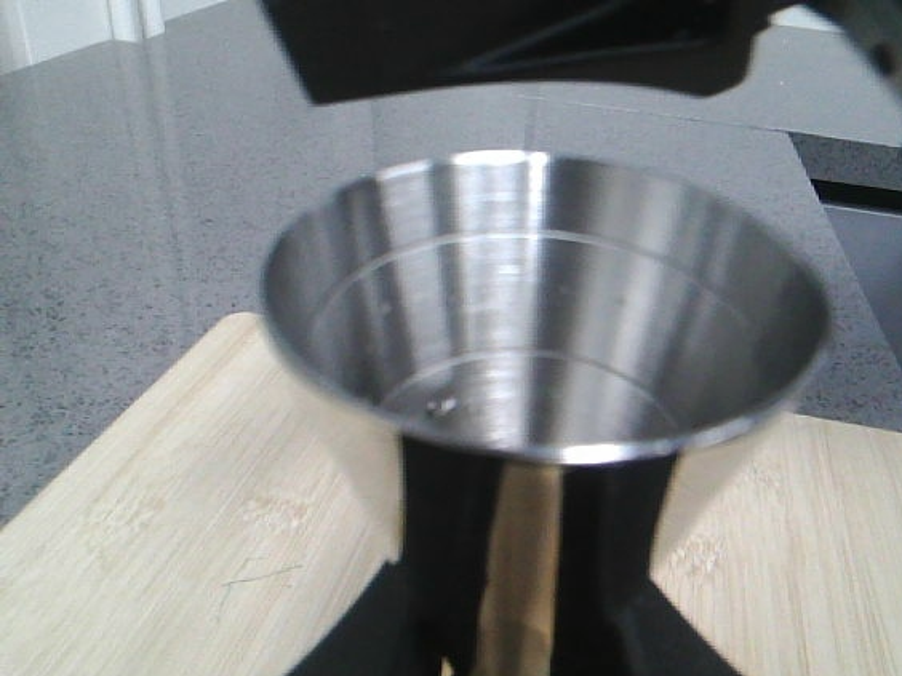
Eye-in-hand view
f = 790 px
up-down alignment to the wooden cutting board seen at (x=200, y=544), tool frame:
down: 5.6 cm
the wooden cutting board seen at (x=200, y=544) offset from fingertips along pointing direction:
9.2 cm
